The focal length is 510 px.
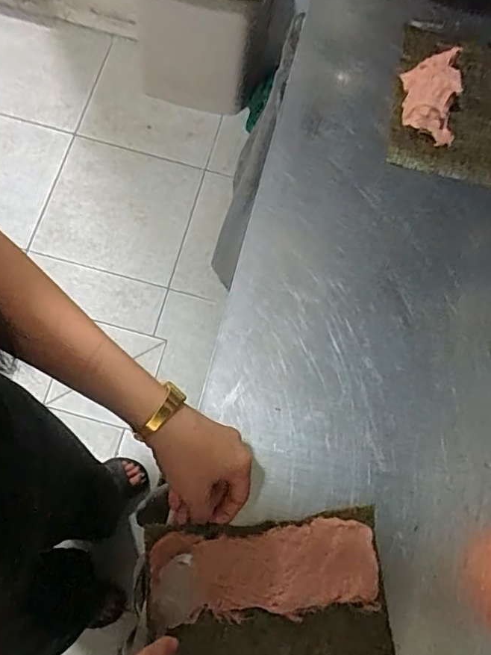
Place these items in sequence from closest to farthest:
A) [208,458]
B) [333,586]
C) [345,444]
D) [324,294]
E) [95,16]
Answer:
[208,458] < [333,586] < [345,444] < [324,294] < [95,16]

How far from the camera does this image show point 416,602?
42.6 cm

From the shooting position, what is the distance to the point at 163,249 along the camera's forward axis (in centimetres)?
142.8

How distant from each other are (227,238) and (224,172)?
1.294 feet

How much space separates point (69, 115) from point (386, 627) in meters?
1.531

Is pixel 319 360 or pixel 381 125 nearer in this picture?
pixel 319 360

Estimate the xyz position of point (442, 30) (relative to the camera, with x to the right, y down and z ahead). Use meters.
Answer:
(0.231, -0.345, 0.654)

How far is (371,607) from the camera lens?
0.416 metres

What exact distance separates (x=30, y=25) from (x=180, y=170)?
2.222 ft

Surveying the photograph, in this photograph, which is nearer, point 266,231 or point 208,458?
point 208,458

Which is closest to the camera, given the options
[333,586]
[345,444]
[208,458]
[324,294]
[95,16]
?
[208,458]

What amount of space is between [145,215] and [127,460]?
681 millimetres

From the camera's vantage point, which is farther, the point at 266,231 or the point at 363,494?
the point at 266,231

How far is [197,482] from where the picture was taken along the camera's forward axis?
0.357 meters

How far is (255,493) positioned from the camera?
43.4 cm

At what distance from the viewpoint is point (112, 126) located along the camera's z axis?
5.033 feet

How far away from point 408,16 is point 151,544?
2.196 feet

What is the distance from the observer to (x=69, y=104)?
5.012ft

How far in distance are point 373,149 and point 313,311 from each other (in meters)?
0.209

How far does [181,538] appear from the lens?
0.405m

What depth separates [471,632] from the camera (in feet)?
1.376

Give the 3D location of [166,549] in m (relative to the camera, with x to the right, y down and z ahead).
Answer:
(-0.065, 0.184, 0.400)

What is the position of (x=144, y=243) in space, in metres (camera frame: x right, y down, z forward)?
(-0.288, -0.223, 1.439)
